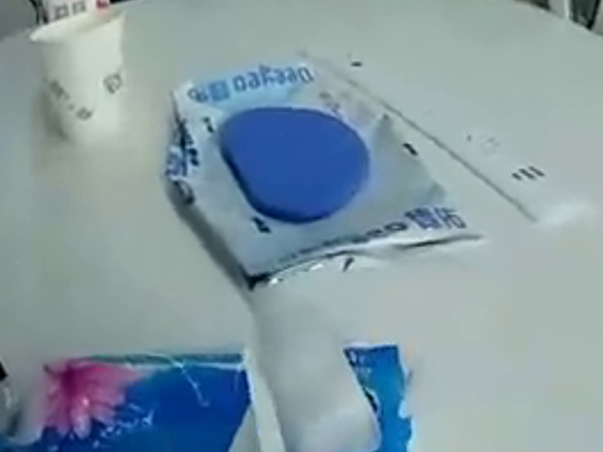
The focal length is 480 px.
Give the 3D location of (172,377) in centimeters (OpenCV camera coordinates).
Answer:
(-4.4, 5.0, 15.4)

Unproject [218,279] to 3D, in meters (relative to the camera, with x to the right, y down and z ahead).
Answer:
(-0.038, 0.024, 0.217)

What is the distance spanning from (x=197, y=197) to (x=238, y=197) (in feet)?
0.070

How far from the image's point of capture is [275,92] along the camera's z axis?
33.5 cm

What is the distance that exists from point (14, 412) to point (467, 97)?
38.9cm

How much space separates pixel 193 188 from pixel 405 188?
0.112 metres

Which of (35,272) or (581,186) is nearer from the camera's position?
(35,272)

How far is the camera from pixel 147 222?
25.1 cm

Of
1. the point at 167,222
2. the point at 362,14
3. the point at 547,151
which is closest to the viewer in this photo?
the point at 167,222

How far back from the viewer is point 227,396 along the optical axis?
0.486 feet

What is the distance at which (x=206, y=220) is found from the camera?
235 mm

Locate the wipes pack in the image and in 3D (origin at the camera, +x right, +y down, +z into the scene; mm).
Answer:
[304, 170], at (2, -30, 257)

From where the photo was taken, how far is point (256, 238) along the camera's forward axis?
222 millimetres

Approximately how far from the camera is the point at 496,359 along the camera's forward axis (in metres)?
0.182

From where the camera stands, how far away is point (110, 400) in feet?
0.483

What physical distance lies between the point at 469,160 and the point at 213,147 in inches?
6.35

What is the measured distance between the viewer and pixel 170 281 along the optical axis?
0.216m

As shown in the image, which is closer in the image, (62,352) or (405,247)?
(62,352)

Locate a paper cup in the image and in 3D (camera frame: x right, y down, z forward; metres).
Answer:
(83, 71), at (-0.147, -0.111, 0.296)
